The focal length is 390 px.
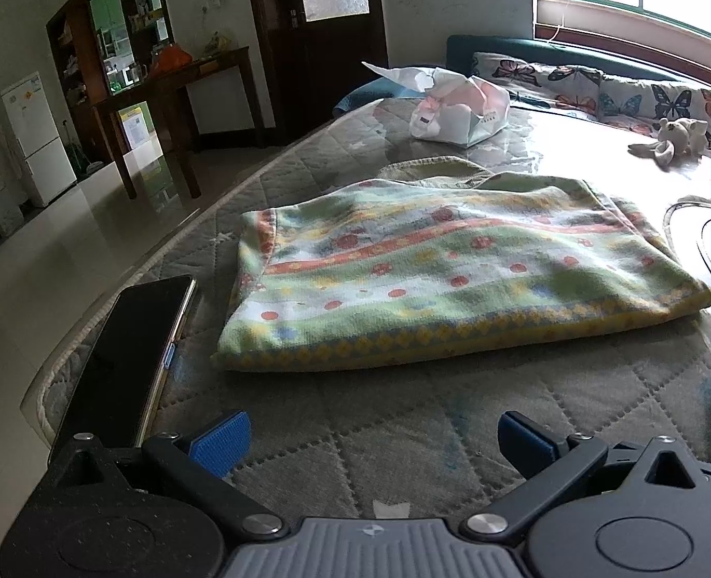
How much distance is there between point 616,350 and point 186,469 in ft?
0.70

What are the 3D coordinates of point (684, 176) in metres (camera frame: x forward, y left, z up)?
(0.346, -0.420, 0.157)

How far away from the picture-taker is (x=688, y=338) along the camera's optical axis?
174 mm

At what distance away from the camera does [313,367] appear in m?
0.19

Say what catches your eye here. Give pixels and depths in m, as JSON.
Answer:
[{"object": "quilted round table", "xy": [372, 421], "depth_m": 0.174}, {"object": "black phone", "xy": [128, 354], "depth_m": 0.218}, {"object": "small plush toy", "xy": [673, 135], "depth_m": 0.381}, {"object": "tissue pack", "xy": [456, 104], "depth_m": 0.401}]

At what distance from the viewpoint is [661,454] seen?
0.222 ft

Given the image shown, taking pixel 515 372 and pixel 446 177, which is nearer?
pixel 515 372

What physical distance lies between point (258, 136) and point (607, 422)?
2.75 m

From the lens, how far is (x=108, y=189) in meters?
2.78

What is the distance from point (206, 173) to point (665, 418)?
8.845 feet

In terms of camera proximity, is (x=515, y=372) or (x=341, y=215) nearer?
(x=515, y=372)

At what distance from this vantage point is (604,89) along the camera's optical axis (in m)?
1.23

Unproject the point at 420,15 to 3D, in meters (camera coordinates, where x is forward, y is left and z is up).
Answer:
(1.593, -0.308, 1.413)

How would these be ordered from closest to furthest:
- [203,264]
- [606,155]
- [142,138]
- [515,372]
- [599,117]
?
[515,372]
[203,264]
[606,155]
[599,117]
[142,138]

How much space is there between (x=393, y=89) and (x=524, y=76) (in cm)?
65.2

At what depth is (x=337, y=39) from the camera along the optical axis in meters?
2.03

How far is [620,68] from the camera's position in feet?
3.96

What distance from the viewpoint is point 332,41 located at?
2052 mm
